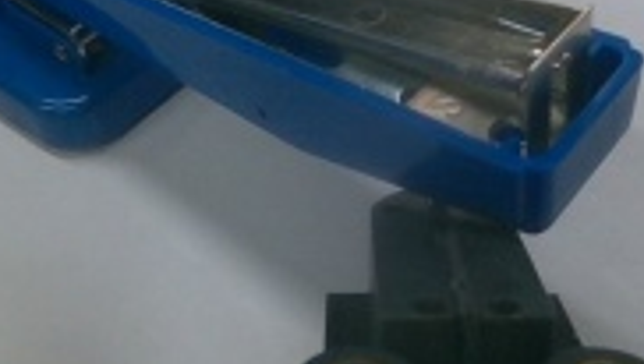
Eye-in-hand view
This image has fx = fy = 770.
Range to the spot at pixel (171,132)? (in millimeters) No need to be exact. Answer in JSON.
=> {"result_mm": 147}
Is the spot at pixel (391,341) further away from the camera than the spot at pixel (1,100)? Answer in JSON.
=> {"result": false}
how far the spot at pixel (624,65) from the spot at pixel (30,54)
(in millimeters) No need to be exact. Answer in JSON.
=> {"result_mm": 109}
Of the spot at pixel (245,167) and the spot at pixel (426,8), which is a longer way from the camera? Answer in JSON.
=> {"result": "spot at pixel (245,167)"}
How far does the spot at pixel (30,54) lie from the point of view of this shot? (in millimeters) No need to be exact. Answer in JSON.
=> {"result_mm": 146}
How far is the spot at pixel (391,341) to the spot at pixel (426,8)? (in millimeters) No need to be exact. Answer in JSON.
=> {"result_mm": 38}
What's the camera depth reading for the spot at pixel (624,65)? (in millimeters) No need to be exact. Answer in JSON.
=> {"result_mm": 82}
